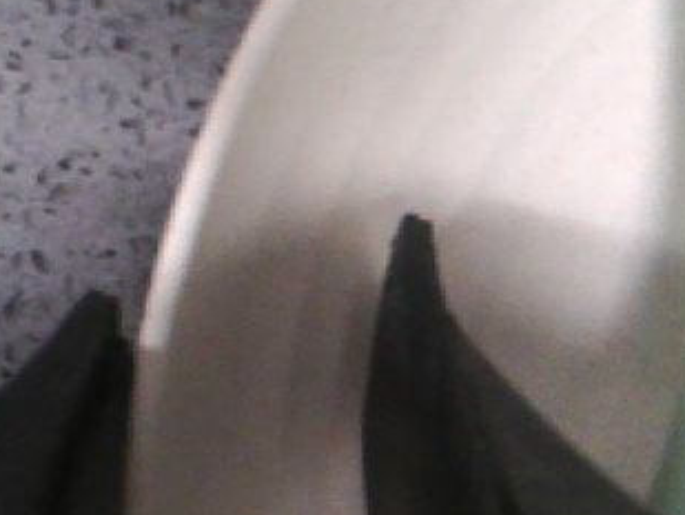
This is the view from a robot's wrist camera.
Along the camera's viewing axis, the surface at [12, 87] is 0.133 metres out.
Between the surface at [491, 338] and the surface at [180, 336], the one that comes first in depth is the surface at [180, 336].
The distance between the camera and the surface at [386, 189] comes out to 0.133 metres.
